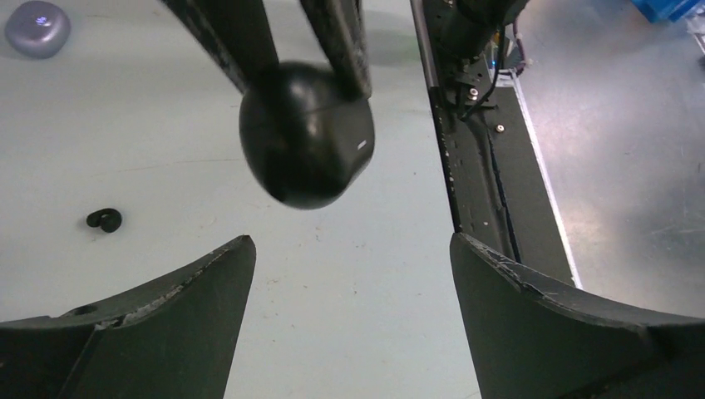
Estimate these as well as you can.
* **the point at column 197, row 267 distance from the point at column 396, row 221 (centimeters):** 28.1
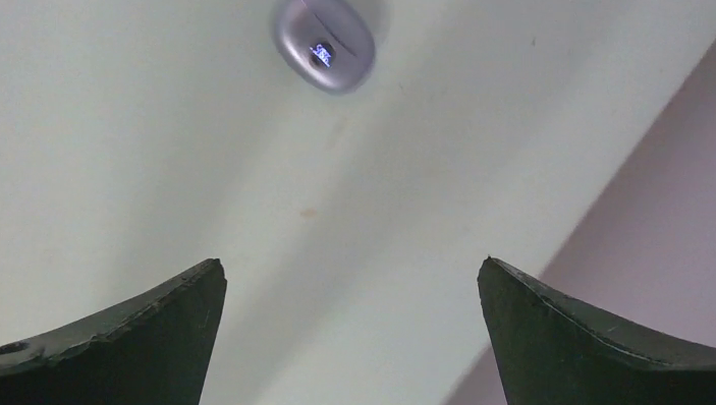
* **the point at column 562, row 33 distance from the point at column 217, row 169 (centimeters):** 26.9
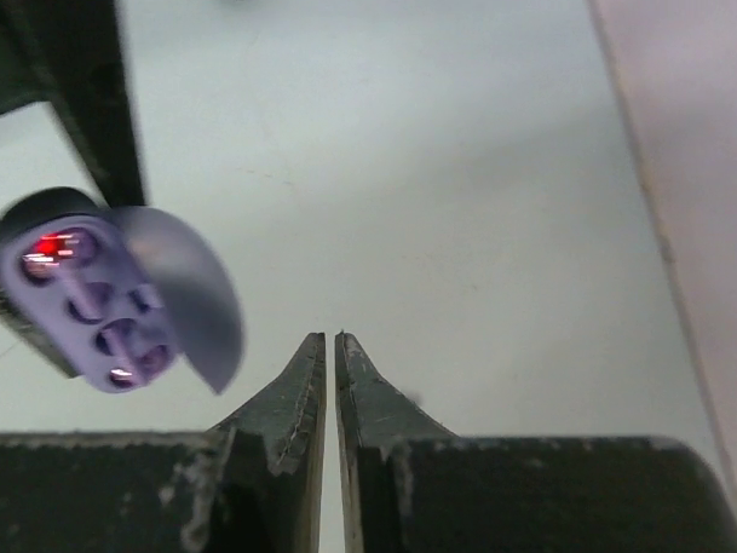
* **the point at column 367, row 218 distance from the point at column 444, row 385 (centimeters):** 18.2
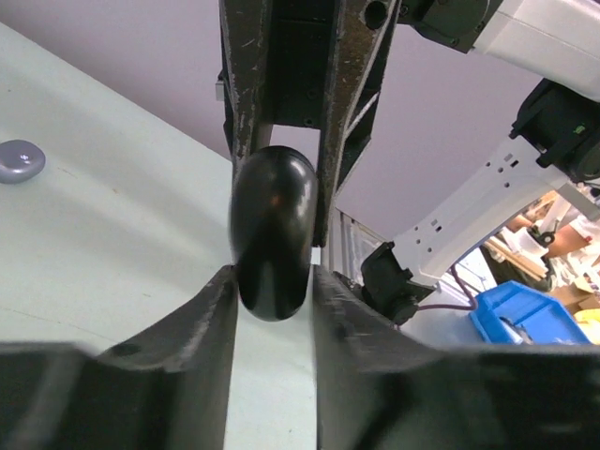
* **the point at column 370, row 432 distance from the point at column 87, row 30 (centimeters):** 80.9
